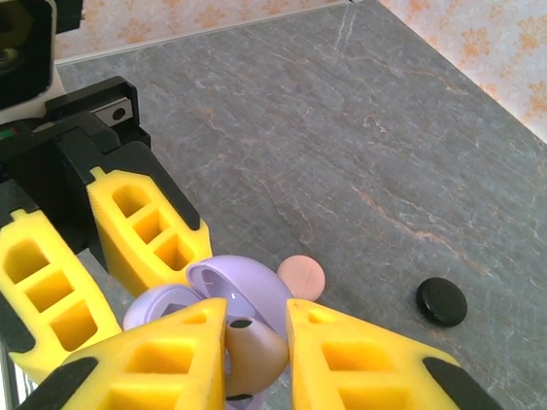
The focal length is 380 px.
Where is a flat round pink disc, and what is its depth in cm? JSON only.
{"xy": [301, 277], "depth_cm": 37.7}
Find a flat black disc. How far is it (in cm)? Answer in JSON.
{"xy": [441, 300], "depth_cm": 37.6}
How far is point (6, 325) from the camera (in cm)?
9.7
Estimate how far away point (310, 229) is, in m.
0.432
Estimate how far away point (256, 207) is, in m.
0.444
